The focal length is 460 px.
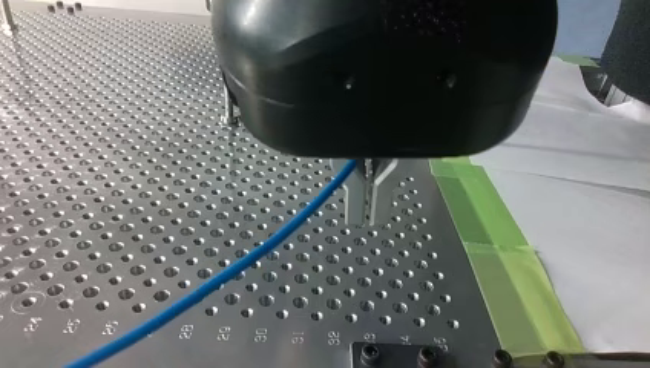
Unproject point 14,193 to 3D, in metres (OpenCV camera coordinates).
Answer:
(-0.230, -0.003, 0.339)

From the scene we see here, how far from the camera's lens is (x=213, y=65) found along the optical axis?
59.8 cm

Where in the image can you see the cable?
(230, 269)

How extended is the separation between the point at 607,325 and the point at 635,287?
0.053m

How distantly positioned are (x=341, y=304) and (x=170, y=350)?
0.318ft

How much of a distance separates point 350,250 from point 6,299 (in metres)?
0.204

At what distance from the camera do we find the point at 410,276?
1.013 ft

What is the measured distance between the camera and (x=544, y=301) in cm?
29.7

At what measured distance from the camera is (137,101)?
1.588 ft

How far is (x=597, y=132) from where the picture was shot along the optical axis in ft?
1.868

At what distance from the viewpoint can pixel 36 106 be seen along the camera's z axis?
1.496 feet

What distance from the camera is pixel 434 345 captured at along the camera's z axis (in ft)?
0.848

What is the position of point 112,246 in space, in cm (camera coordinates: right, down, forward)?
(-14.1, 3.1, 30.3)

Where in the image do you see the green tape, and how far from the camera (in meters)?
(491, 230), 0.353 meters

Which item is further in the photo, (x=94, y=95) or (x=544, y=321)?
(x=94, y=95)

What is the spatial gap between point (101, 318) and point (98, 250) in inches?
2.28

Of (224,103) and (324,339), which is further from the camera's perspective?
(224,103)

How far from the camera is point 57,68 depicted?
21.30 inches

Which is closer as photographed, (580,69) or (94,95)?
(94,95)
